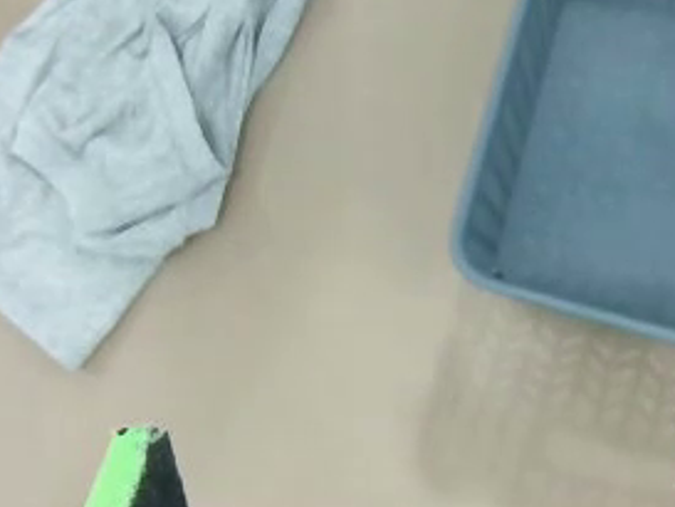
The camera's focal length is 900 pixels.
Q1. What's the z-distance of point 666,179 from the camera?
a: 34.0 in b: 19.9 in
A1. b: 19.9 in

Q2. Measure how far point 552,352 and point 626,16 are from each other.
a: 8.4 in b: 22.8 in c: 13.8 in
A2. a: 8.4 in

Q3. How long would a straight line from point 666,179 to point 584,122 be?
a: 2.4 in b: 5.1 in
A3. a: 2.4 in

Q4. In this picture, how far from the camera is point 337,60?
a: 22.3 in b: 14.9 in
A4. a: 22.3 in

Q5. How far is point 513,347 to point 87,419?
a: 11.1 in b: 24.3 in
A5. a: 11.1 in

